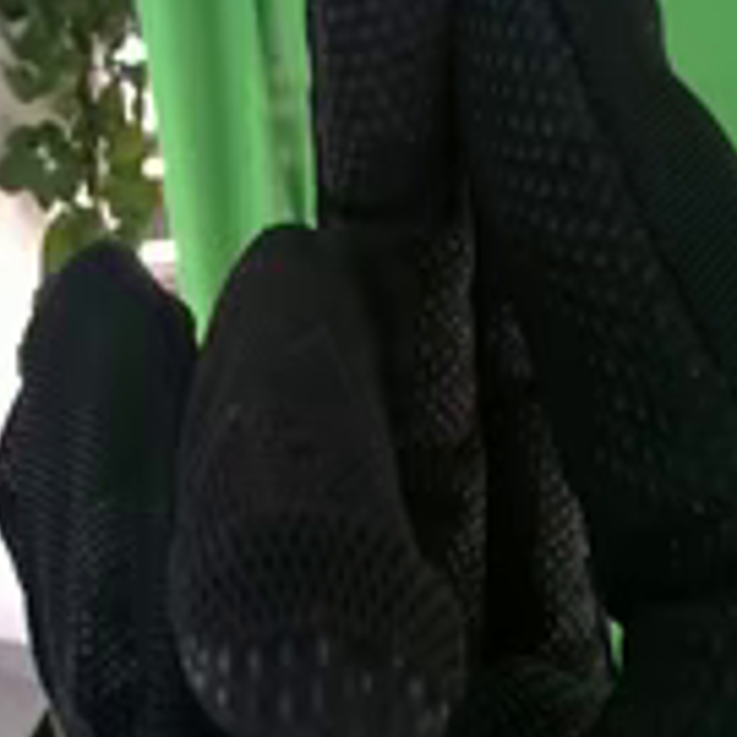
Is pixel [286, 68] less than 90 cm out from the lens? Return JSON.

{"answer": false}

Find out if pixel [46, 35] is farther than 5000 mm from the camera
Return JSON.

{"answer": false}

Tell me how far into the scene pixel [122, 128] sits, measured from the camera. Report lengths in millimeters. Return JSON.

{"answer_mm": 2840}

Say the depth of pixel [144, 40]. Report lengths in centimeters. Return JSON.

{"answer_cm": 123.3}

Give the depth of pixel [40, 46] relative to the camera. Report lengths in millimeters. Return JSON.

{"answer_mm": 2580}

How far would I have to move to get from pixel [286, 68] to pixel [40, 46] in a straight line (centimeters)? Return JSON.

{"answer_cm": 193.8}

